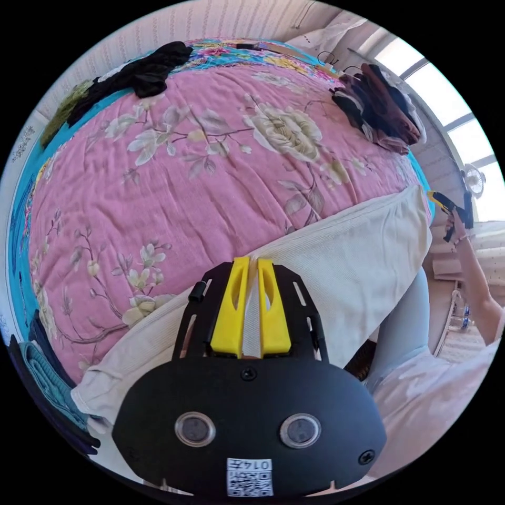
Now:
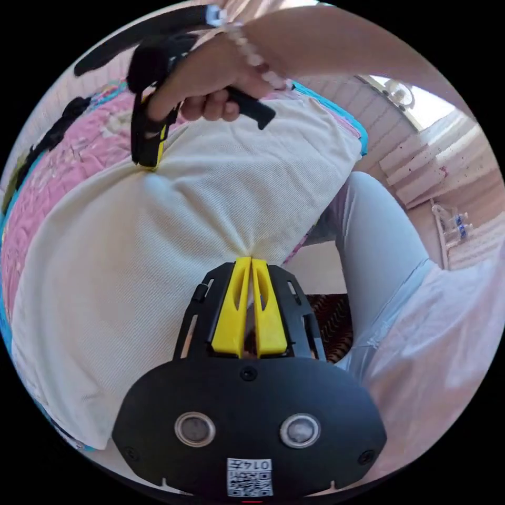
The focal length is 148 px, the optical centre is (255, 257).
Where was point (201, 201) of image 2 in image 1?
[364, 308]
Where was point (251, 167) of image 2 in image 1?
[384, 284]
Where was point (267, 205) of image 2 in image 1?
[380, 310]
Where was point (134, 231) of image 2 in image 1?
[337, 322]
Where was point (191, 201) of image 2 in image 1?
[362, 308]
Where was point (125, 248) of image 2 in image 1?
[331, 331]
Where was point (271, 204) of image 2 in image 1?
[382, 309]
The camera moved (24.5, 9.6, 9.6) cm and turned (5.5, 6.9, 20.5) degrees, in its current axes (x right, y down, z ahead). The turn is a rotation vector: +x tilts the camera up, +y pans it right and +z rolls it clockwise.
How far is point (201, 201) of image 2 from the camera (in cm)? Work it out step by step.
Same point in image 1: (364, 308)
Lens distortion: too large to triangulate
Depth ~ 13.2 cm
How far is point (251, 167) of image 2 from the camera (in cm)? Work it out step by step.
Same point in image 1: (384, 284)
Lens distortion: too large to triangulate
Depth ~ 16.0 cm
